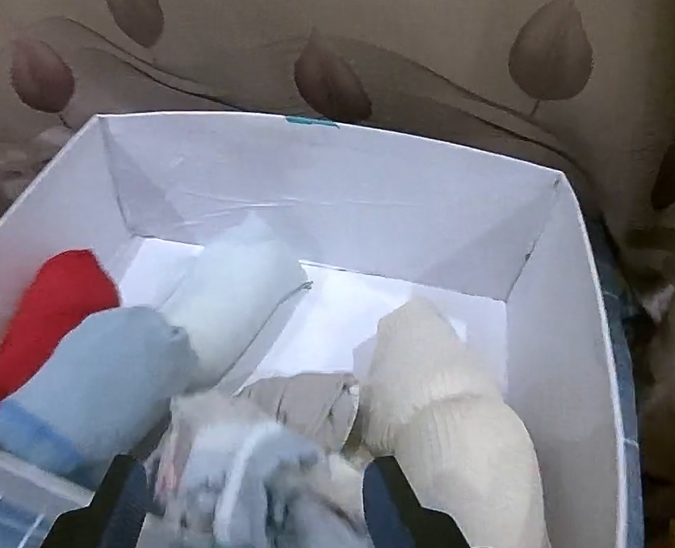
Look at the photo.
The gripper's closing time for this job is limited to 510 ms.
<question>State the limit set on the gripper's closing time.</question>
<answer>The gripper's closing time is limited to 510 ms.</answer>
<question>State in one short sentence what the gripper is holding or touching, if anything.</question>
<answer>A crumpled, light-coloured cloth lies between the gripper's jaws, but it isn't clear whether they are gripping it.</answer>
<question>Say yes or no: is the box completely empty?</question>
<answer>No, it has cloth items in it.</answer>
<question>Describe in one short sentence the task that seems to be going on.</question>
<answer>Rolled or bundled cloth items seem to be being placed in or taken out of an open box.</answer>
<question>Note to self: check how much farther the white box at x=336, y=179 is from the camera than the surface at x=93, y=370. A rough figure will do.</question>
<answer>Around 5 inches.</answer>
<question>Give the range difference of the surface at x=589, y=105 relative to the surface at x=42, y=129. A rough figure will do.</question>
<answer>Around -6 inches.</answer>
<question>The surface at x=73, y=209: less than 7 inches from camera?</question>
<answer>No.</answer>
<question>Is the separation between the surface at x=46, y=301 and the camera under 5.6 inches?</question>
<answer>No.</answer>
